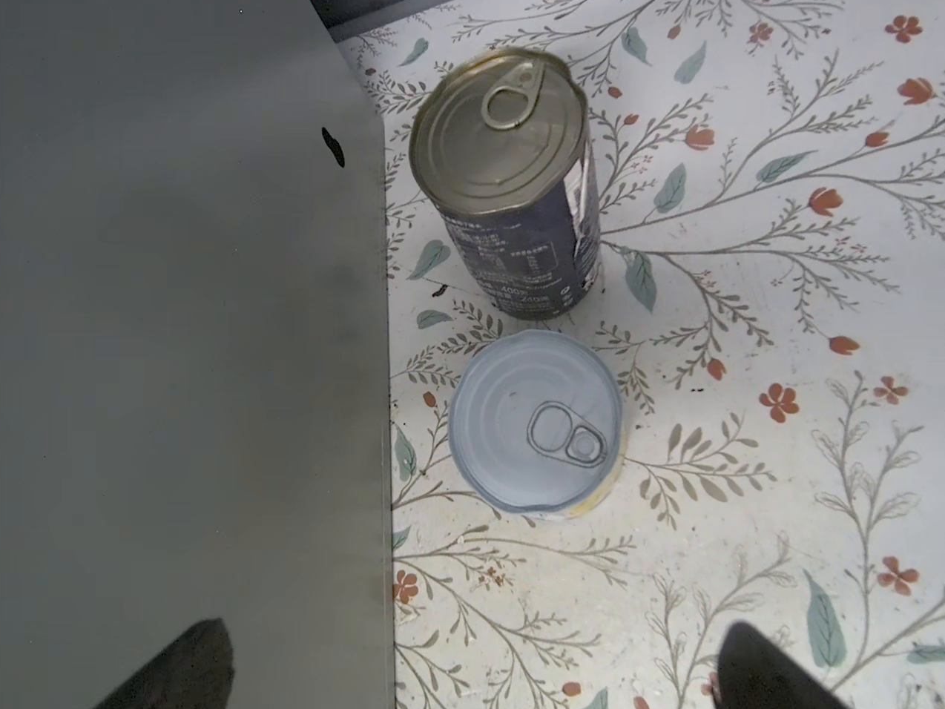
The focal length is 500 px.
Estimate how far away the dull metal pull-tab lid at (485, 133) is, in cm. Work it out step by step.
Real size ≈ 7.3 cm
Edges: (410, 145), (586, 118)
Size in the image = sqrt((586 - 410)^2 + (145 - 118)^2) = 178 px
Depth = focal length * real size / size in the image = 500 * 7.3 / 178 = 20.5 cm
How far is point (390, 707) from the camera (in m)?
0.247
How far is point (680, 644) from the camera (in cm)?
22.4
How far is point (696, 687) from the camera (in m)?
0.218
